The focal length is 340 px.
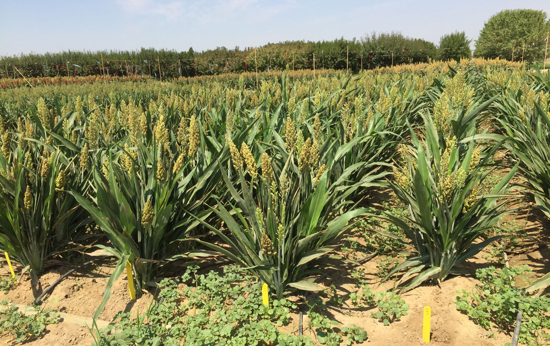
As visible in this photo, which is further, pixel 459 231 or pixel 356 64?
pixel 356 64

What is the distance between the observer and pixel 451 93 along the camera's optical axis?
4.50 m

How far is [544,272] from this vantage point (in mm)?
2420

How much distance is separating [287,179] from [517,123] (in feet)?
10.7

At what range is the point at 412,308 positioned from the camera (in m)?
2.18

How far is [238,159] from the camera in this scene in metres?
1.98

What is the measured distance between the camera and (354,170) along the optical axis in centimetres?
295

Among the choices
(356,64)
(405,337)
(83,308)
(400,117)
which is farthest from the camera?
(356,64)

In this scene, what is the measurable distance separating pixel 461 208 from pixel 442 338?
84cm

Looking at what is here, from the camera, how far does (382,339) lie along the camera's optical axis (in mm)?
1932

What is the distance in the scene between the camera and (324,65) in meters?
29.6

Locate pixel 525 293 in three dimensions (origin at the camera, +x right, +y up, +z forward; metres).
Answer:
(1.51, -0.73, 2.05)

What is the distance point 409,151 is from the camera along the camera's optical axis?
373cm

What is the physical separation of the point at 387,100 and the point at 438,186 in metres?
2.14

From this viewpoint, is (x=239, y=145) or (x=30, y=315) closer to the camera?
(x=30, y=315)

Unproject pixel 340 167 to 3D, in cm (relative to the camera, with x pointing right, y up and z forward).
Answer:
(60, 5, 314)

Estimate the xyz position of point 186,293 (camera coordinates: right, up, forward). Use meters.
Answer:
(-0.59, -0.81, 2.27)

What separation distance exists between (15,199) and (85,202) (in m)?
0.50

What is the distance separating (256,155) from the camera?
2992 mm

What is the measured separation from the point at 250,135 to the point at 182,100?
6.79 feet

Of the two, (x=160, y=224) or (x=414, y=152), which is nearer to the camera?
(x=160, y=224)

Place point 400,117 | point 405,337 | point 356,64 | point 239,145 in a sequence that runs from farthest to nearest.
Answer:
1. point 356,64
2. point 400,117
3. point 239,145
4. point 405,337

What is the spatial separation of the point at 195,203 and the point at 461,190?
1.92 m
